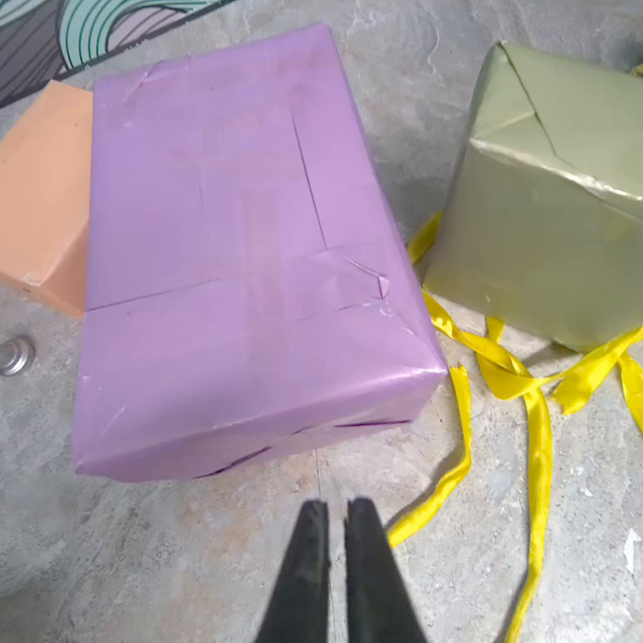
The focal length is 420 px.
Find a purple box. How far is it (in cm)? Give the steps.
Position in the image: (242, 253)
Edges: (86, 294), (391, 216)
Span in the image = √((391 - 86)² + (294 - 216)²) = 315 px
True span ≈ 16.1 cm
Distance = focal length · true span / span in the image = 420 · 16.1 / 315 = 21.5 cm
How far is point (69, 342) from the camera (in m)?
0.352
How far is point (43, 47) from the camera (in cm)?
49.2
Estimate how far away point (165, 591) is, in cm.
27.3
